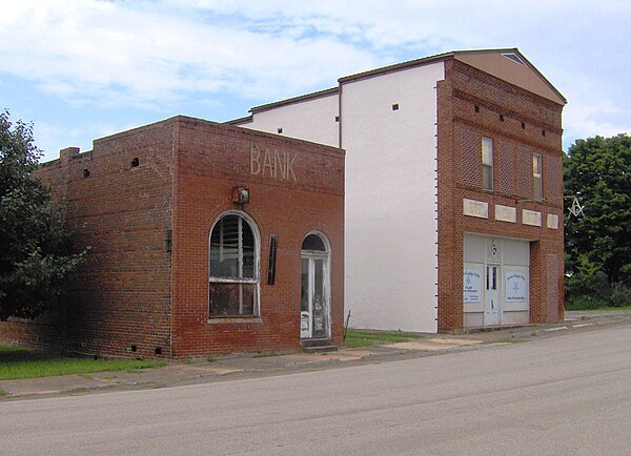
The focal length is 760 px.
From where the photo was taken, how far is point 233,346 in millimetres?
18156

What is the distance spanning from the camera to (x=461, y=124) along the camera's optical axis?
86.0 feet

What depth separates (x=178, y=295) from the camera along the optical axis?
1719 cm

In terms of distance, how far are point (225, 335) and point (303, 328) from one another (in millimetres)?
2873

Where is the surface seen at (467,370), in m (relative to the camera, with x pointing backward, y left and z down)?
(-15.23, -3.06, 2.87)

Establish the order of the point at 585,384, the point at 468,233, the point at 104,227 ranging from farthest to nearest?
the point at 468,233
the point at 104,227
the point at 585,384

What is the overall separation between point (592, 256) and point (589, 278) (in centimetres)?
177

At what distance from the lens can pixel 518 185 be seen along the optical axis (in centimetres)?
2925

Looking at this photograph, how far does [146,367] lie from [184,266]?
8.02 ft

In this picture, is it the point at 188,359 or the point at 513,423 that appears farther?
the point at 188,359

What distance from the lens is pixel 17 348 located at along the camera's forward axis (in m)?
22.4

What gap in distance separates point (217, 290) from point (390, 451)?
1102 centimetres

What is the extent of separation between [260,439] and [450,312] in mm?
17804

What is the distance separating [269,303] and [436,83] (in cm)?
1118

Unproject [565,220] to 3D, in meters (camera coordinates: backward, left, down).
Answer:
(-48.84, -16.14, -0.51)

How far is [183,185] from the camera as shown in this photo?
17453 millimetres

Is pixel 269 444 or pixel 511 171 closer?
pixel 269 444

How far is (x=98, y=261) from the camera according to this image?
1955 centimetres

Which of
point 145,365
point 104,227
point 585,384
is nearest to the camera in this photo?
point 585,384

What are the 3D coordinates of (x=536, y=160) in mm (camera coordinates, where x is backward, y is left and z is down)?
(-30594, -8959, -2745)

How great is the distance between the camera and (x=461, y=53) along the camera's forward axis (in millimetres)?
26406

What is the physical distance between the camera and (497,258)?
28.8m

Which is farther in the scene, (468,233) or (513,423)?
(468,233)
